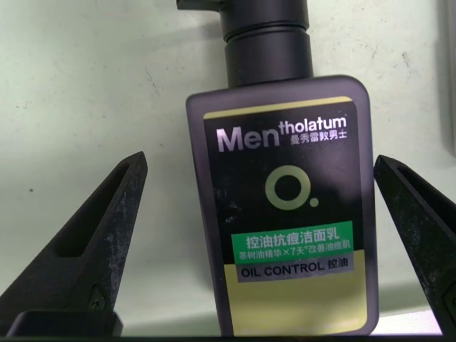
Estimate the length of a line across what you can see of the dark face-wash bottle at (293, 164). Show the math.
True size ≈ 6.2 cm
Endpoints: (196, 173), (372, 158)
Size in pixels = √((372 − 196)² + (173 − 158)²) = 177 px
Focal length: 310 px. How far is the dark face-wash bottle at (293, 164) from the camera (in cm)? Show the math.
Distance from the camera = focal length × true size ÷ size in pixels = 310 × 6.2 ÷ 177 = 10.9 cm
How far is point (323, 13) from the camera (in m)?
0.130
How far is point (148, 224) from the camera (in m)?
0.148
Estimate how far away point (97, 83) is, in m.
0.137
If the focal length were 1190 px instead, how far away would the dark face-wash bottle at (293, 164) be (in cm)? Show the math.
Distance from the camera = focal length × true size ÷ size in pixels = 1190 × 6.2 ÷ 177 = 41.7 cm
